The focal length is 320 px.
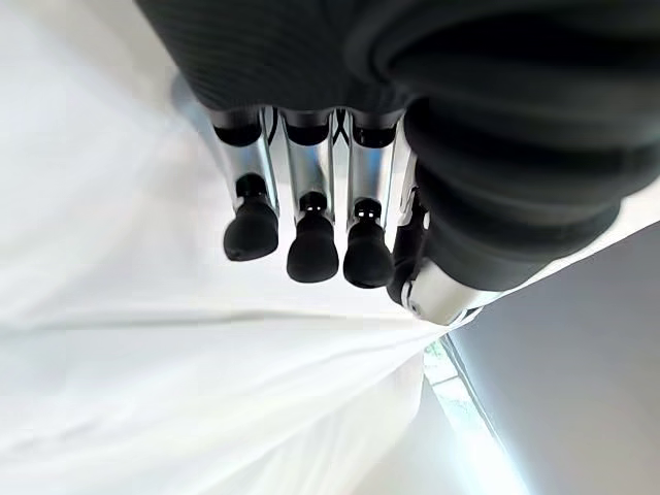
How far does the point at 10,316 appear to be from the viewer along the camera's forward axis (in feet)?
0.516

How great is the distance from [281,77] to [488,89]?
1.57 inches

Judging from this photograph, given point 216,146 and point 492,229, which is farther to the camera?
point 216,146

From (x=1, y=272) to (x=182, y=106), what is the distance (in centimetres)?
11.3

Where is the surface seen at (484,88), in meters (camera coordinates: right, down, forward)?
(0.024, -0.029, 0.052)

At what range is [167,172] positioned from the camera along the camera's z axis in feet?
0.512

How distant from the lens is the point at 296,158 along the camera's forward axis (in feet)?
0.414

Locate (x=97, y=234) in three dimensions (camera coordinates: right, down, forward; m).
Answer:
(-0.117, -0.015, 0.158)

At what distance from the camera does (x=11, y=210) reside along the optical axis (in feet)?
0.438

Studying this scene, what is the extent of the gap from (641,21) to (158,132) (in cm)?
15.9

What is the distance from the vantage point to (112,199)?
0.498ft

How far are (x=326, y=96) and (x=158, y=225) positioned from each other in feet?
0.447

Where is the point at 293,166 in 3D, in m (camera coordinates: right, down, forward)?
(-0.018, -0.040, 0.130)

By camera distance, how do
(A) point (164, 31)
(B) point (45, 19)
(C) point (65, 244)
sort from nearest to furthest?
1. (A) point (164, 31)
2. (B) point (45, 19)
3. (C) point (65, 244)

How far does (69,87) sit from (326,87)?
0.374 feet

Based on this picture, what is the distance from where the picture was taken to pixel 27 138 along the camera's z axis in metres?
0.122

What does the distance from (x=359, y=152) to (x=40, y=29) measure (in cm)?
11.5

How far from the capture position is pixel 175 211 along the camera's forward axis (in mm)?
170

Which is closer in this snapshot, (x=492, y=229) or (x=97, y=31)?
(x=492, y=229)

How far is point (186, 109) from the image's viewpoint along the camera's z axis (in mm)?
143

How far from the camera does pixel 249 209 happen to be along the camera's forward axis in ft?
0.395

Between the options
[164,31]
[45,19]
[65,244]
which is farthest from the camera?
[65,244]
